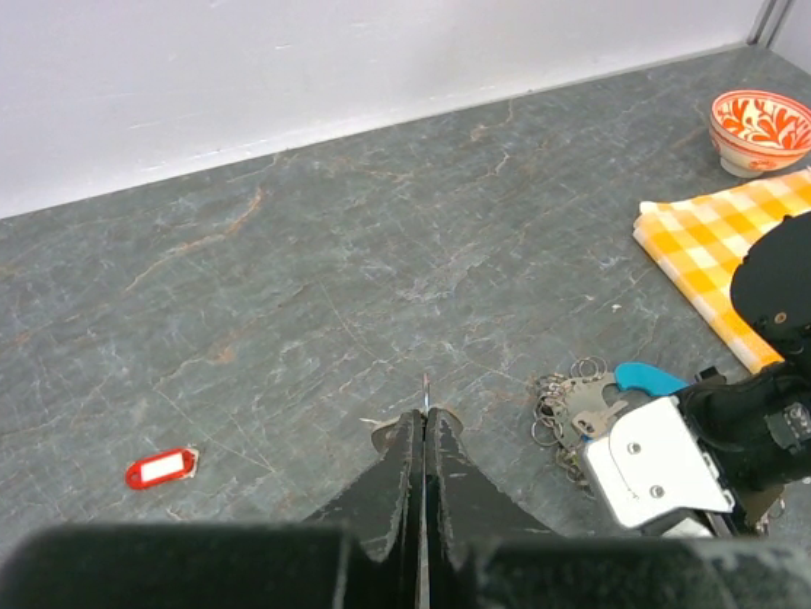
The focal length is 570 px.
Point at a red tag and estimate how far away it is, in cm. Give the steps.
Location: (176, 465)
Edge pixels: (126, 477), (196, 459)
Size in pixels = √((196 − 126)² + (477 − 459)²) = 72 px
Real size ≈ 5.1 cm
Depth = focal length × real size ÷ size in pixels = 570 × 5.1 ÷ 72 = 40.4 cm
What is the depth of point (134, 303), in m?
0.517
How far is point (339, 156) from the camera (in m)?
0.649
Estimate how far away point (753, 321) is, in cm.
22.6
